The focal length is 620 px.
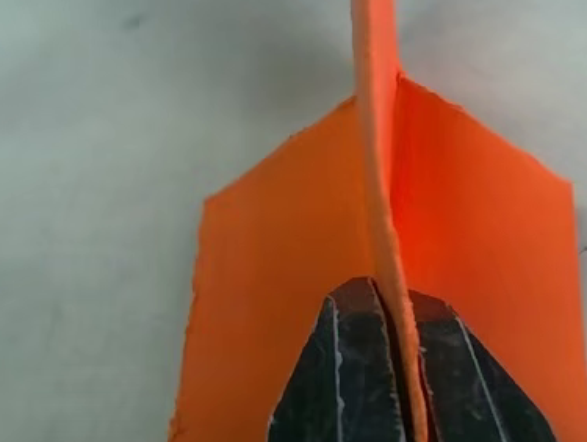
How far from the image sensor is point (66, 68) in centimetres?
15.8

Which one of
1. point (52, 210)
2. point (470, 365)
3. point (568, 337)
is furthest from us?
point (52, 210)

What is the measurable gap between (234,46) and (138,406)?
87mm

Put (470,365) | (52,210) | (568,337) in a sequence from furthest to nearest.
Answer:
(52,210)
(568,337)
(470,365)

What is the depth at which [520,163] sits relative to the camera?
11.6cm

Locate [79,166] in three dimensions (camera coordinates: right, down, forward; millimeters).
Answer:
(-48, -12, 142)

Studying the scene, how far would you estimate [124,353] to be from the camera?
117 mm

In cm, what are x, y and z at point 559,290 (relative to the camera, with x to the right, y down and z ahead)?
(4.6, 1.2, 10.3)

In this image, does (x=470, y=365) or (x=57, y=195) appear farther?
(x=57, y=195)

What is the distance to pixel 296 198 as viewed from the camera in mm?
121

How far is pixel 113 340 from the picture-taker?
0.390ft

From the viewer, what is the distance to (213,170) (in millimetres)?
134

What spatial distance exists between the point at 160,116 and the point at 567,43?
94 mm

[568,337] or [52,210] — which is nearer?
[568,337]

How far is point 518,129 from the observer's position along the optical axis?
12.1cm

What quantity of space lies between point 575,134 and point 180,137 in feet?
0.278

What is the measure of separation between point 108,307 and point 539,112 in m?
0.095

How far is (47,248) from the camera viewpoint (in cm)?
13.2

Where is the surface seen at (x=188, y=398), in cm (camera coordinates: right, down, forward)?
(-1.9, 3.2, 11.1)

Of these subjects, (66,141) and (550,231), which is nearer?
(550,231)

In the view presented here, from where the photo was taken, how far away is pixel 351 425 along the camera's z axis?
63 millimetres

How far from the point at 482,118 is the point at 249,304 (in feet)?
0.199

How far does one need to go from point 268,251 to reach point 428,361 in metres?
0.052
